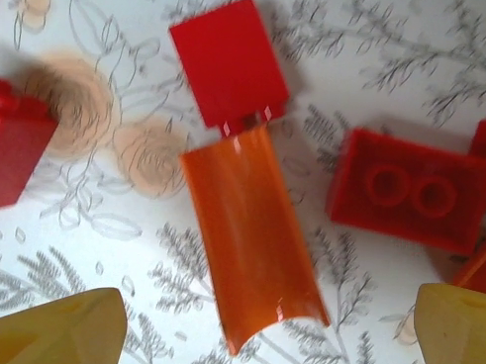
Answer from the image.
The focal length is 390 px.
Operator: How much distance separates the camera from the orange plastic building brick seen at (261,273)? Answer in cm.
Robot: The camera is 12.6 centimeters from the orange plastic building brick seen at (261,273).
